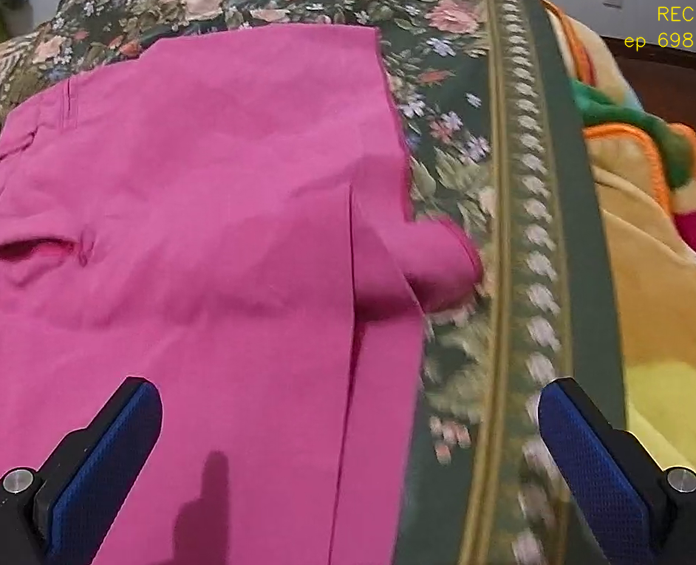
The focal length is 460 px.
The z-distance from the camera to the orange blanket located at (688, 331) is 187 millimetres.
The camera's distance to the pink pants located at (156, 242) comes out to 205 millimetres.
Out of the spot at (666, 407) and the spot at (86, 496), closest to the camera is the spot at (86, 496).
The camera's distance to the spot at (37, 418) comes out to 154 millimetres.
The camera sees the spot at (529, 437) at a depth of 159 millimetres.
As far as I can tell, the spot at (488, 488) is 147 millimetres from the camera.
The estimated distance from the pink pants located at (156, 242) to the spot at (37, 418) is 101 millimetres.
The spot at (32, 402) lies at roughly 159 millimetres from the camera.
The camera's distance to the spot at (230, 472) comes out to 143 millimetres.
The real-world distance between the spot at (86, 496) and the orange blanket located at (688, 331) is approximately 255 millimetres.
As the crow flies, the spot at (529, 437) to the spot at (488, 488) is 27 millimetres.
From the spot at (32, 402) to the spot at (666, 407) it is 284 millimetres.
